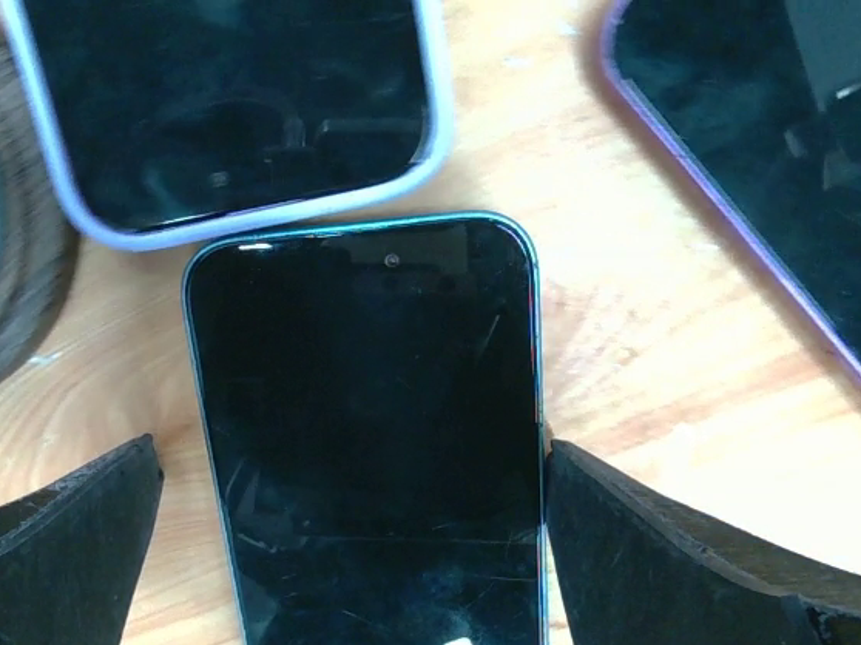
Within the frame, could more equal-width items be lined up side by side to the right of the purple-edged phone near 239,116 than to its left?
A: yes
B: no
A
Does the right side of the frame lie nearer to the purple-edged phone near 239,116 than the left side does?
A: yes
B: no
B
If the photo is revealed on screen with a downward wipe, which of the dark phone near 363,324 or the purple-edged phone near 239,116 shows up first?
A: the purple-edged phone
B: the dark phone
A
